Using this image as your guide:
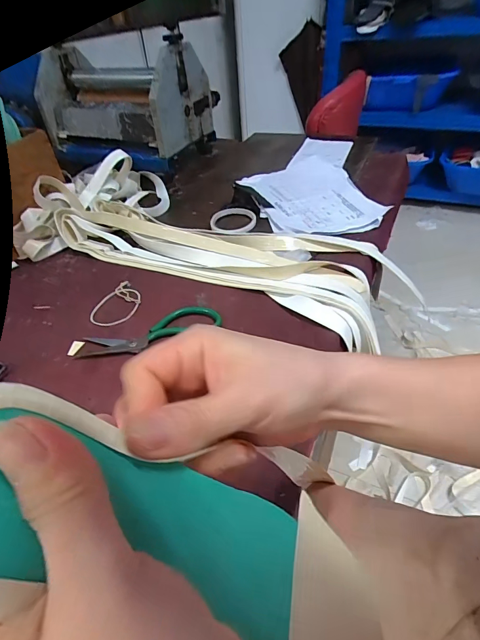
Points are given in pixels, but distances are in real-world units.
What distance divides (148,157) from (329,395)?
83.0 centimetres

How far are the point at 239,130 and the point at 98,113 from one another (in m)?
1.878

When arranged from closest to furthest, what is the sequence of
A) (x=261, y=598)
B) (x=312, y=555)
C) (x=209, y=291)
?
1. (x=261, y=598)
2. (x=312, y=555)
3. (x=209, y=291)

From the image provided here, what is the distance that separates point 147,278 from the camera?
23.75 inches

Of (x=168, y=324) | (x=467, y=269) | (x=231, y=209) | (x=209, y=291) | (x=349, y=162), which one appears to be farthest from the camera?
(x=467, y=269)

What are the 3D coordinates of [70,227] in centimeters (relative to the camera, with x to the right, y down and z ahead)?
(-30.9, -16.8, 66.9)

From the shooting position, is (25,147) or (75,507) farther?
(25,147)

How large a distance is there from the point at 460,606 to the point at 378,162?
0.867m

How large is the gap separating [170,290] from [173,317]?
0.085 metres

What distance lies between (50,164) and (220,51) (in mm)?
1618

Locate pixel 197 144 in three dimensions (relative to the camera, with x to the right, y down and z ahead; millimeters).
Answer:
(-111, -454, 950)

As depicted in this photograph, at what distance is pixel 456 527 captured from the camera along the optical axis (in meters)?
0.357

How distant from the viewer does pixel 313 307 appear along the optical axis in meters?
0.513

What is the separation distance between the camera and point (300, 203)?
73.2cm

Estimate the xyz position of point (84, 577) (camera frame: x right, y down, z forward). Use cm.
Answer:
(-4.1, 6.7, 9.6)

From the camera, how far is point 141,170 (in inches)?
34.34

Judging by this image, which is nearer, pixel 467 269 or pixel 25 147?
pixel 25 147

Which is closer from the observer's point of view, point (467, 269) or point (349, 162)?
point (349, 162)

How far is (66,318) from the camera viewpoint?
54.0cm

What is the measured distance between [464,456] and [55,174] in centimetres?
80.3

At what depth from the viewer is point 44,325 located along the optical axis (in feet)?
1.728

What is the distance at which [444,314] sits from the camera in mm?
1452

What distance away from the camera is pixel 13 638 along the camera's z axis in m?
0.094
